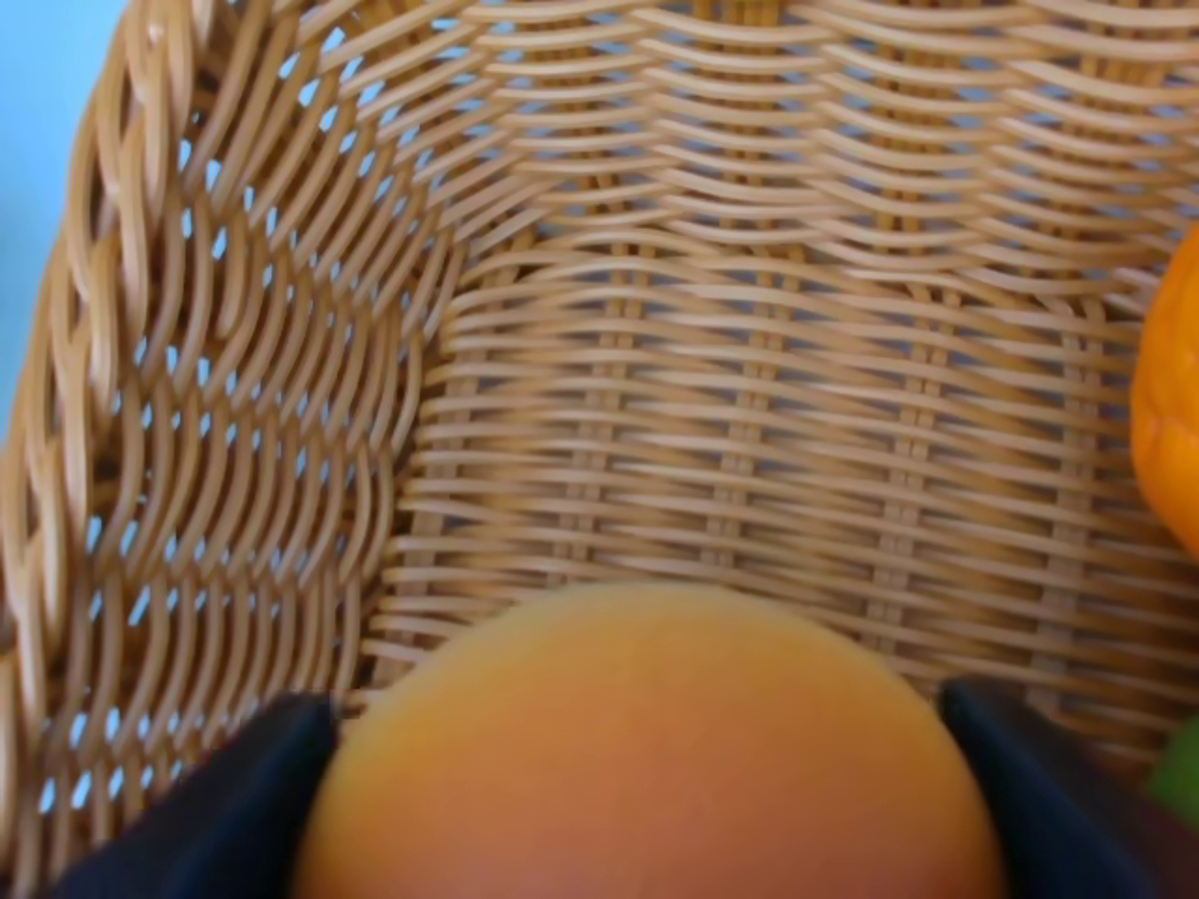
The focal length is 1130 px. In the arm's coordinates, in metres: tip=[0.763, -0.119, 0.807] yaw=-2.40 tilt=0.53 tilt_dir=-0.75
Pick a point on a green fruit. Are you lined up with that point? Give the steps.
Green fruit: pixel (1168, 785)
Spot straight below the gripper: (644, 748)
Error right in the image ≈ 0.080 m
Error up in the image ≈ -0.012 m
Image right, in the arm's axes = (cos(yaw), sin(yaw)) = (cos(-2.40), sin(-2.40)) = (-0.737, -0.675)
Image up, in the arm's axes = (-sin(yaw), cos(yaw)) = (0.675, -0.737)
Move = error right × image right + error up × image up = 0.080 × (-0.737, -0.675) + (-0.012) × (0.675, -0.737) = (-0.067, -0.045) m
Goal = tip + move = (0.763, -0.119) + (-0.067, -0.045) = (0.696, -0.164) m
Distance to move = √((-0.067)² + (-0.045)²) = 0.081 m
Lined up (within 0.02 m)? 0.081 ≥ 0.02, so no
